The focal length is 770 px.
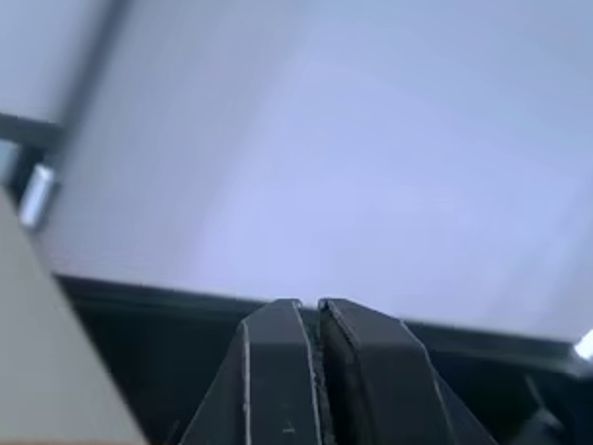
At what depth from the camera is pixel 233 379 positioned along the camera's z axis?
0.075m

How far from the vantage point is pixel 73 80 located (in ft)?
2.523

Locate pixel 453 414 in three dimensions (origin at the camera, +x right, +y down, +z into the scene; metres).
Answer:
(0.014, 0.017, 0.071)

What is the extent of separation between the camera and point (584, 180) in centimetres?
109.1

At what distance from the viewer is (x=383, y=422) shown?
0.067 meters

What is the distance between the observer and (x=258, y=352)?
3.05 inches

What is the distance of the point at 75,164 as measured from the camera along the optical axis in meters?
0.816

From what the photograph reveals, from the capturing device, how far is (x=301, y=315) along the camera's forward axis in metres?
0.089

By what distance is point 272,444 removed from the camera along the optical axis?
0.214 ft

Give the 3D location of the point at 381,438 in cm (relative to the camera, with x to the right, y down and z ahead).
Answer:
(0.7, 1.8, 6.6)

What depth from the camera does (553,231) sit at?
112.3 centimetres
